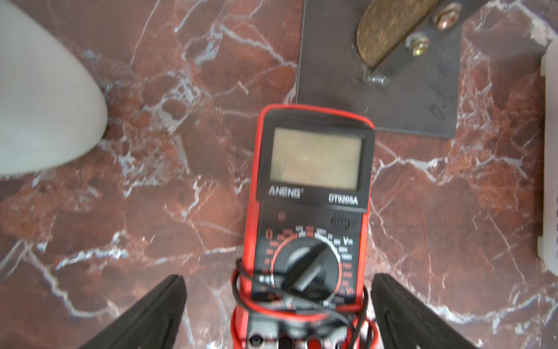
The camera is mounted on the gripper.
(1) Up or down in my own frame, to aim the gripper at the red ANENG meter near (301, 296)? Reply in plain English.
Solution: In gripper coordinates, the vertical direction toward the red ANENG meter near (301, 296) is down.
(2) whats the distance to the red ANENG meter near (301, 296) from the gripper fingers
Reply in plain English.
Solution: Measured at the fingertips, my distance to the red ANENG meter near (301, 296) is 42 mm.
